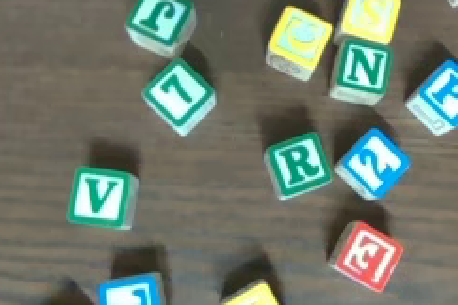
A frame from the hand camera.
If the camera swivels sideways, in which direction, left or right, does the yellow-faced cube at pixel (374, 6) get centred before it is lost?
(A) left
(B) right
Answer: B
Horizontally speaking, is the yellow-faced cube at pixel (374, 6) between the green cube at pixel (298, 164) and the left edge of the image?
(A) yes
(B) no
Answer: B
